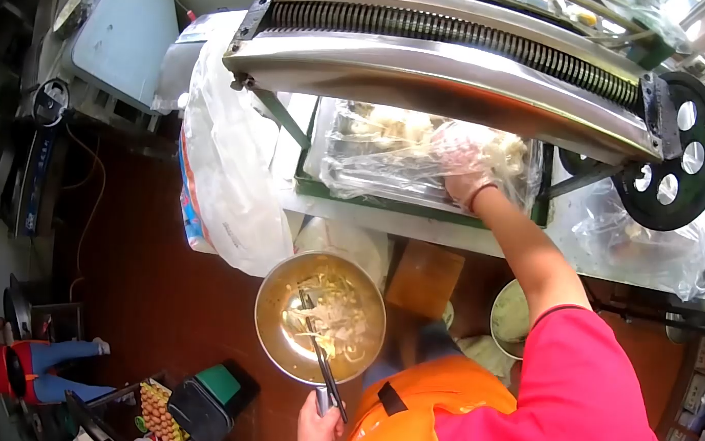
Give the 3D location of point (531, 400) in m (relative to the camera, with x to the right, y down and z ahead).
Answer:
(0.143, 0.153, 0.200)

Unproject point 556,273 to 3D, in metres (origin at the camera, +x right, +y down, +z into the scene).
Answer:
(0.259, 0.068, 0.339)

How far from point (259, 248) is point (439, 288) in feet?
2.524

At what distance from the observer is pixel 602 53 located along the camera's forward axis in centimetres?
26.8

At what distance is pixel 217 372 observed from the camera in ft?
3.917

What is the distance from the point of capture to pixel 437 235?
64.1 cm

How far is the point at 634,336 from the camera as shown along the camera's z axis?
3.200 ft

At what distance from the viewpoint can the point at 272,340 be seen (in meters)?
0.500

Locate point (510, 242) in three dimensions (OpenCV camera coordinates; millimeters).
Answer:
(235, 33, 426)

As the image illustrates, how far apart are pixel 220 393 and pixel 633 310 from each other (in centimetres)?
182.9

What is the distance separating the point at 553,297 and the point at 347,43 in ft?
1.265

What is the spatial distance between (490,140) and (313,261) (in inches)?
16.79

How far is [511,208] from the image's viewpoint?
0.473 meters

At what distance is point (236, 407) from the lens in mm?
1419

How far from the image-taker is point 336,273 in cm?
54.1

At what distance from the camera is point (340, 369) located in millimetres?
518
